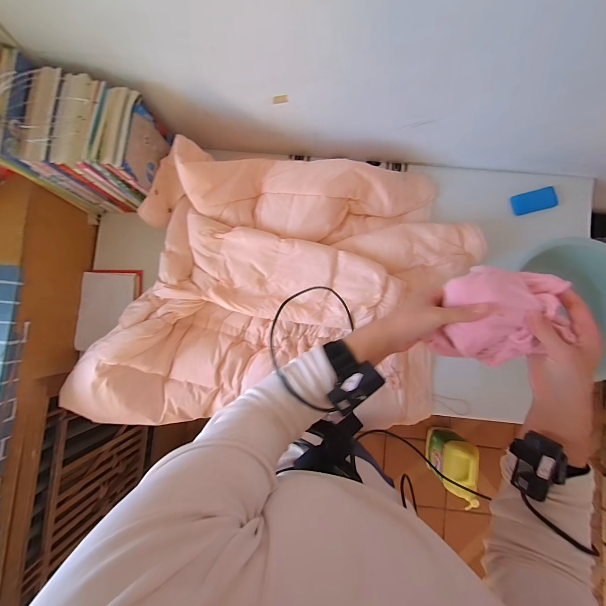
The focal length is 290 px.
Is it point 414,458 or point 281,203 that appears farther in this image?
point 414,458

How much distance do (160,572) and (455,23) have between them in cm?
94.3

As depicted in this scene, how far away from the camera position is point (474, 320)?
36.4 cm

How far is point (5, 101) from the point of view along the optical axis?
0.488 metres

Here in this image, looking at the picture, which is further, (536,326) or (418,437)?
(418,437)

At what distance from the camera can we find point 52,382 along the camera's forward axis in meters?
0.635

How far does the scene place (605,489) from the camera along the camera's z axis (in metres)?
1.261

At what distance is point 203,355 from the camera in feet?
2.114

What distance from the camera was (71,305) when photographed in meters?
0.670

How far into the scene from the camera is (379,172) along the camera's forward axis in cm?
62.3

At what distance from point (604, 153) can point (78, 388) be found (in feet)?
4.145

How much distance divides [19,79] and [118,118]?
16.9cm

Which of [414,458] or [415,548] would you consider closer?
[415,548]

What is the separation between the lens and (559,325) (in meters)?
0.357

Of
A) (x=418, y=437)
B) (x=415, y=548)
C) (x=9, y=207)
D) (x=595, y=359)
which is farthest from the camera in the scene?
(x=418, y=437)

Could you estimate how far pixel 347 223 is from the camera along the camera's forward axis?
2.148ft

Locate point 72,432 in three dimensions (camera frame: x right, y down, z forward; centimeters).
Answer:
(-58.1, 32.7, 72.3)

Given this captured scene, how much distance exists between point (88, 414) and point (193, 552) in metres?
0.610

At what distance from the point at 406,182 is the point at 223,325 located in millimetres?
545

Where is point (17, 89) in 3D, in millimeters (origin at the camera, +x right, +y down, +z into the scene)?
(-496, -371, 498)

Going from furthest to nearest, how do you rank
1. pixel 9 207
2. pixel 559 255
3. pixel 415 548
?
1. pixel 559 255
2. pixel 9 207
3. pixel 415 548

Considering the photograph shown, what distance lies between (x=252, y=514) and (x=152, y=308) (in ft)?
1.630

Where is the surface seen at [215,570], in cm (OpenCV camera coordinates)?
(-4.8, 14.5, 15.5)
